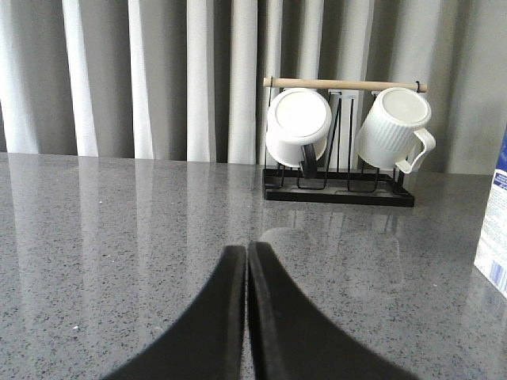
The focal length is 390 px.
Input: Verify: width of the cup at (398, 116) > 20 centimeters?
Output: Nope
Input: Let me know the depth of the cup at (398, 116). (in centimetres) Just the number.
Output: 52
